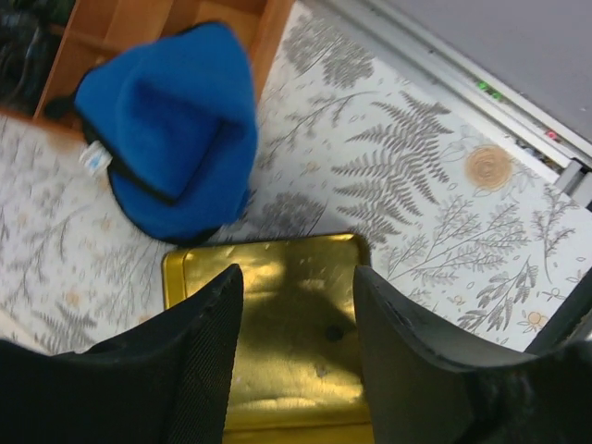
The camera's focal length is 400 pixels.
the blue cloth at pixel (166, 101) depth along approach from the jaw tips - 16.9 cm
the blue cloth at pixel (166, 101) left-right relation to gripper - Left
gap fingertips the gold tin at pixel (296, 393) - 25.0 cm
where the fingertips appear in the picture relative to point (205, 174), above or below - Below
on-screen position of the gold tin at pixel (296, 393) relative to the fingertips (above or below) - Below
